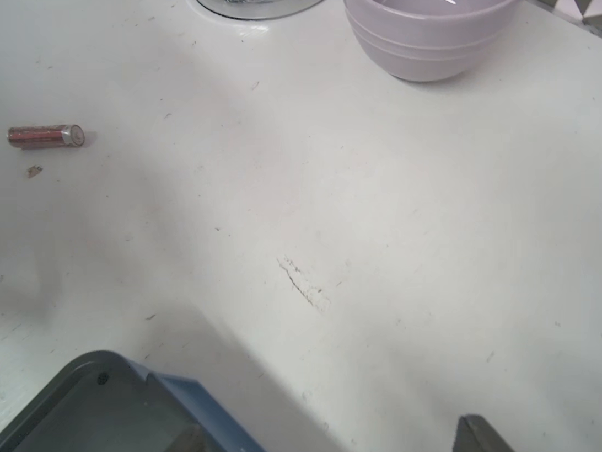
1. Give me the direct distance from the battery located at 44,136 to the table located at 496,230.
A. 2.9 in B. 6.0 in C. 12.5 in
C
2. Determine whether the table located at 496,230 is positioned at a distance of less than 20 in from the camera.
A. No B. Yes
B
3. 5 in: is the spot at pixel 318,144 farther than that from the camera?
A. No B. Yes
B
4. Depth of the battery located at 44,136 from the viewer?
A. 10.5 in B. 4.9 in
A
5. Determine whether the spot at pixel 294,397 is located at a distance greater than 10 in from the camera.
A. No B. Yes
A
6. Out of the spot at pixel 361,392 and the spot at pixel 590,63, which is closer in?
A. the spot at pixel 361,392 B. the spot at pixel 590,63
A
